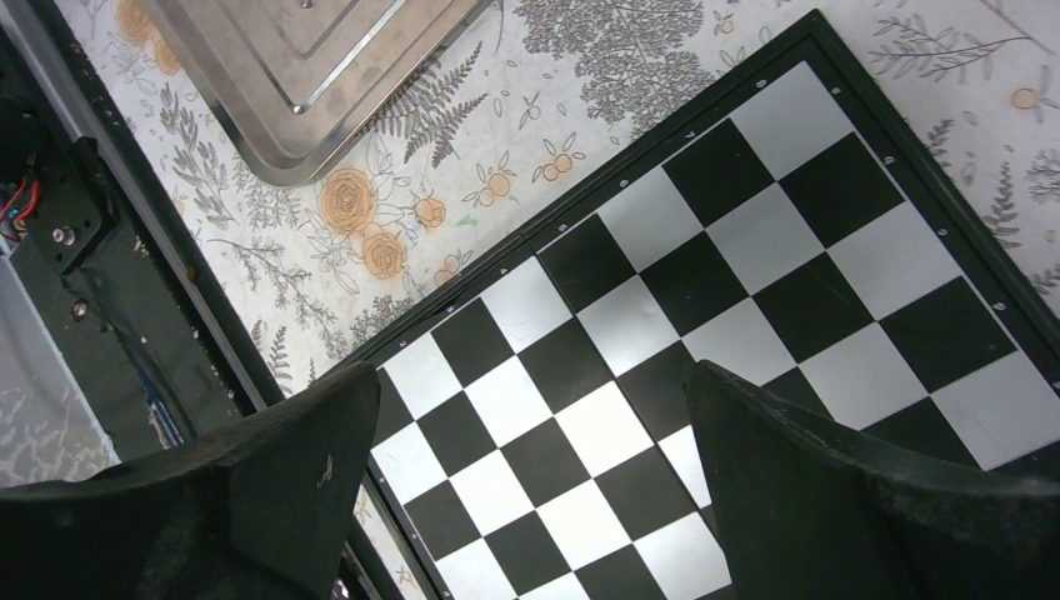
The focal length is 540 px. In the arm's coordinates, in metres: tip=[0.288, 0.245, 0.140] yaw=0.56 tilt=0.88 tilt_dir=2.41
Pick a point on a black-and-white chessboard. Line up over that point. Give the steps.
Black-and-white chessboard: pixel (763, 253)
Spot straight below the gripper: (611, 336)
Offset right in the picture ≈ 0.067 m
Offset up in the picture ≈ 0.038 m
Picture right, in the arm's axes = (cos(yaw), sin(yaw)) = (cos(0.56), sin(0.56)) = (0.847, 0.531)
Picture up, in the arm's axes = (-sin(yaw), cos(yaw)) = (-0.531, 0.847)
Move = offset right × picture right + offset up × picture up = 0.067 × (0.847, 0.531) + 0.038 × (-0.531, 0.847) = (0.037, 0.068) m
New position = tip + move = (0.288, 0.245) + (0.037, 0.068) = (0.325, 0.313) m
Length of the move = √(0.037² + 0.068²) = 0.077 m
Already lined up (within 0.02 m)? 0.077 ≥ 0.02, so no
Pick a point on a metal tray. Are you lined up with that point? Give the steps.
Metal tray: pixel (296, 65)
Spot straight below the gripper: (611, 336)
Offset right in the picture ≈ -0.197 m
Offset up in the picture ≈ 0.160 m
Picture right, in the arm's axes = (cos(yaw), sin(yaw)) = (cos(0.56), sin(0.56)) = (0.847, 0.531)
Picture up, in the arm's axes = (-sin(yaw), cos(yaw)) = (-0.531, 0.847)
Move = offset right × picture right + offset up × picture up = -0.197 × (0.847, 0.531) + 0.160 × (-0.531, 0.847) = (-0.252, 0.031) m
New position = tip + move = (0.288, 0.245) + (-0.252, 0.031) = (0.036, 0.276) m
Length of the move = √((-0.252)² + 0.031²) = 0.254 m
Lined up (within 0.02 m)? 0.254 ≥ 0.02, so no
